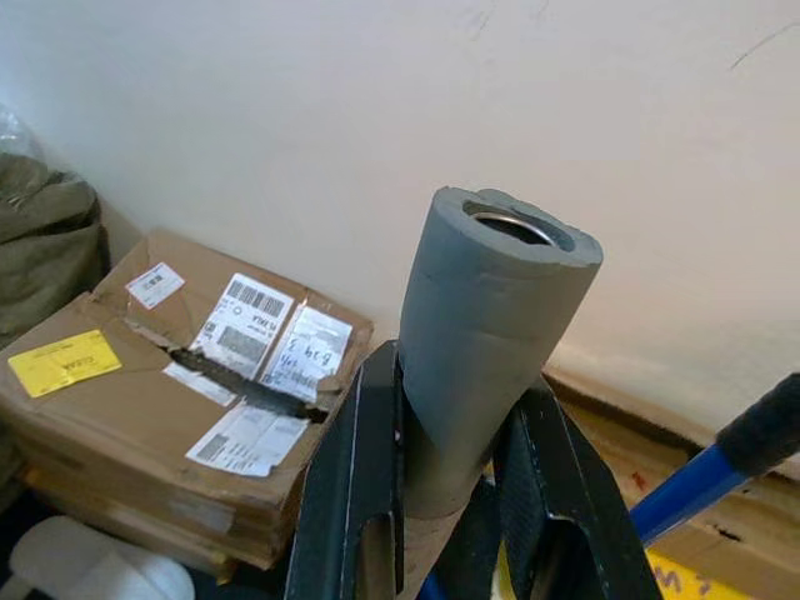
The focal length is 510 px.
Please work out how wide the grey foam grip seen at x=495, y=294 is.
approximately 2.4 cm
How long is the grey foam grip seen at x=495, y=294, as best you can tell?
approximately 3.8 cm
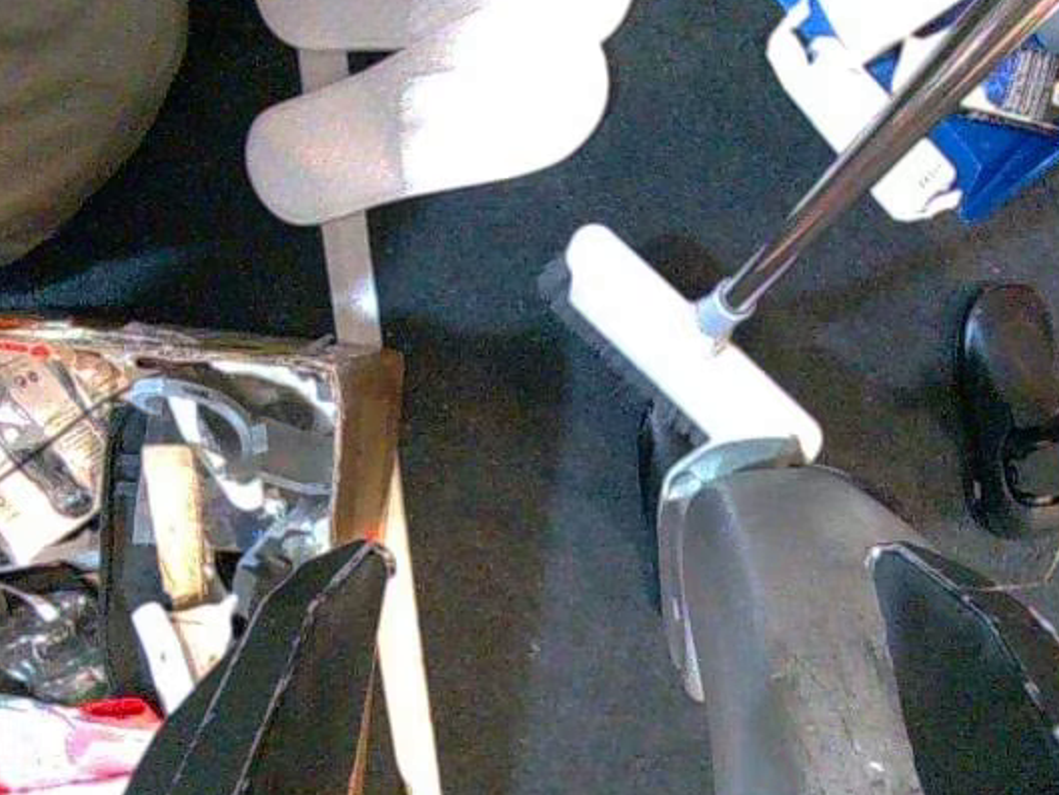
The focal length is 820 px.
Please work out how wide the pale dustpan scoop seen at x=481, y=105 is.
approximately 9.6 cm
How long is the pale dustpan scoop seen at x=481, y=105, as best you can tell?
approximately 26.4 cm
